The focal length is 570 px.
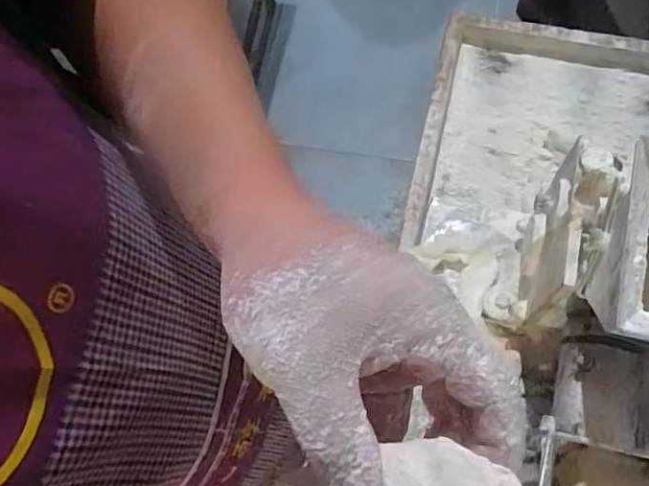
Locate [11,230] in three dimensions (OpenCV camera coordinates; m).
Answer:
(-0.116, -0.005, 0.228)

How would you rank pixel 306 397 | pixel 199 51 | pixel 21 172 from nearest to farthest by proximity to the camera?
1. pixel 306 397
2. pixel 21 172
3. pixel 199 51

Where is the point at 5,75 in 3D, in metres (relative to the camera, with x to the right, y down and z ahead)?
(-0.124, -0.066, 0.240)

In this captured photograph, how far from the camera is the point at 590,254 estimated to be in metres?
0.441

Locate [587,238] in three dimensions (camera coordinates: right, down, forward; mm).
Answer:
(213, -4, 436)

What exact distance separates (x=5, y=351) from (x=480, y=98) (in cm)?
83.9

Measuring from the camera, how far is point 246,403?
423 mm

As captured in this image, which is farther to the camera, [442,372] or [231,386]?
[231,386]

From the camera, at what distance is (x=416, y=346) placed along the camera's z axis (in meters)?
0.194

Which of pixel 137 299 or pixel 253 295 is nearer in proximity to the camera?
pixel 253 295

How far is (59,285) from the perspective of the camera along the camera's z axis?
0.802 feet

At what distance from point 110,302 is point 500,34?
82.9 centimetres

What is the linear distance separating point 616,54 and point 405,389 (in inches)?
34.71

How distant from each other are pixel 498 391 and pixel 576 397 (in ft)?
1.068

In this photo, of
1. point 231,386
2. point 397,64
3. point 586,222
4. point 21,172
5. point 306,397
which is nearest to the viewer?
point 306,397

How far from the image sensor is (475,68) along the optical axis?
3.091 ft

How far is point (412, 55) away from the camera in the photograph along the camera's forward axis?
66.01 inches

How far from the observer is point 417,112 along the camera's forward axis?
176.5 cm

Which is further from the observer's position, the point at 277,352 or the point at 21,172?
the point at 21,172

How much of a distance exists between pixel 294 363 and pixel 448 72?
32.75 inches

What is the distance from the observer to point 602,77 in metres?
0.903

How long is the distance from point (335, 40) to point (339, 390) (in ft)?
5.646

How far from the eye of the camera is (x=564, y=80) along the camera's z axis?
0.915 m
